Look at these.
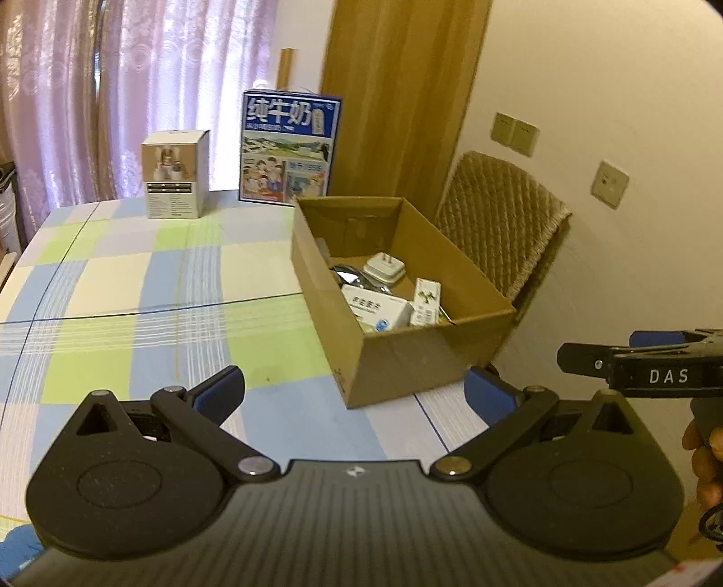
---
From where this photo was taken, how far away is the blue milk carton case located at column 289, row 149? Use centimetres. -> Its depth is about 71.2cm.
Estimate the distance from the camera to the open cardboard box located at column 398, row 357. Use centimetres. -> I'd estimate 35.1cm.
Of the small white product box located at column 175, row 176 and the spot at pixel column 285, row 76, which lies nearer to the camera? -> That would be the small white product box located at column 175, row 176.
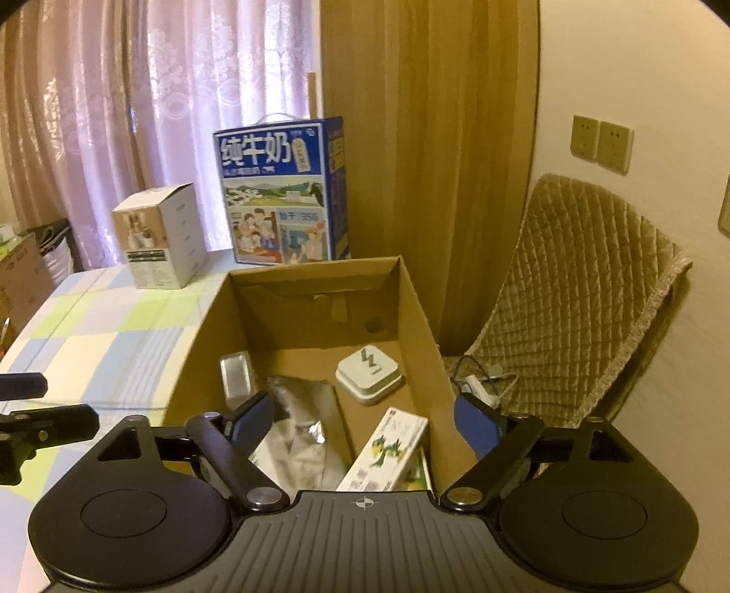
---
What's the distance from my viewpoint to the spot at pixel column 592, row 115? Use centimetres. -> Looks like 46.4cm.
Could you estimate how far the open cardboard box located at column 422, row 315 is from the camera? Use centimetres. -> Depth: 30.2cm.
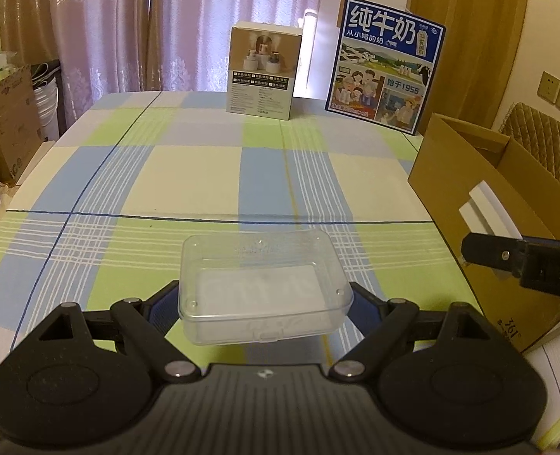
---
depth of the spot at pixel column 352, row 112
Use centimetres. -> The spot at pixel column 352, row 112 sits about 61.4cm away.
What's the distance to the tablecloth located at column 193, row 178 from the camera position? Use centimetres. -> I'd say 37.5cm.
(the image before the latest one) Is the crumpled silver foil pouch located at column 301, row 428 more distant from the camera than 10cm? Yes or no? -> Yes.
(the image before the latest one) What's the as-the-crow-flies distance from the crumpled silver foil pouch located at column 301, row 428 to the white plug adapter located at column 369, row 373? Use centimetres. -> 11.9cm
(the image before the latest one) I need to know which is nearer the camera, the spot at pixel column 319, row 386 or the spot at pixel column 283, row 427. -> I'd say the spot at pixel column 283, row 427.
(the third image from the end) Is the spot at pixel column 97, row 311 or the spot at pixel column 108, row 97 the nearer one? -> Pretty sure it's the spot at pixel column 97, row 311.
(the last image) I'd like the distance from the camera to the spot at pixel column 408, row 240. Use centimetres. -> It's about 34.5cm away.
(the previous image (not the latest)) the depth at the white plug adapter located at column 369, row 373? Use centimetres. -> Depth: 38.0cm.
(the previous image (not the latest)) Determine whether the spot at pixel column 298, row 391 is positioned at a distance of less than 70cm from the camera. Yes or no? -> Yes.
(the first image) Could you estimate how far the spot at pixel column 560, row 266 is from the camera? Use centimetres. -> Maybe 75.8cm.
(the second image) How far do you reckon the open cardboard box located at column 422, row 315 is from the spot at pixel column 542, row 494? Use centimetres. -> Around 25.2cm.
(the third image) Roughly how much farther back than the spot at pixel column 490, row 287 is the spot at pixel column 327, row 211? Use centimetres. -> Just about 10.4cm.
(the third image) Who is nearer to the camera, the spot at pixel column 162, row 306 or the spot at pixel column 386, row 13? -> That's the spot at pixel column 162, row 306.
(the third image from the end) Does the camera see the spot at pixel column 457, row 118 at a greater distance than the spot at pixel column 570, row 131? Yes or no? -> Yes.
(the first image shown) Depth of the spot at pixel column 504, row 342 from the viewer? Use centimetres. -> I'd estimate 96.1cm.
